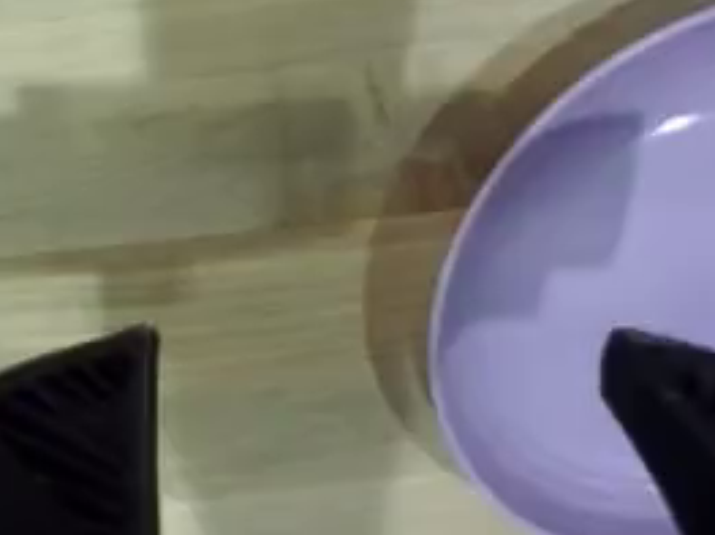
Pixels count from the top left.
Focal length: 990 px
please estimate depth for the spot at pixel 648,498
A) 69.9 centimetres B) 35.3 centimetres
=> B) 35.3 centimetres
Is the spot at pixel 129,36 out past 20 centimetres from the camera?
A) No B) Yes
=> B) Yes
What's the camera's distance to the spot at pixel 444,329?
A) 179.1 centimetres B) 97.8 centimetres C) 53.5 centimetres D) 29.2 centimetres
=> D) 29.2 centimetres
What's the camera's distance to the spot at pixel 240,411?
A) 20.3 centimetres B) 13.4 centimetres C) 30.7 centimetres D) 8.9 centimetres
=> C) 30.7 centimetres
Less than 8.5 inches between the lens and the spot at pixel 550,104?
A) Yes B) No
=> B) No
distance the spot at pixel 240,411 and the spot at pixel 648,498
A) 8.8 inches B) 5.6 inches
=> B) 5.6 inches
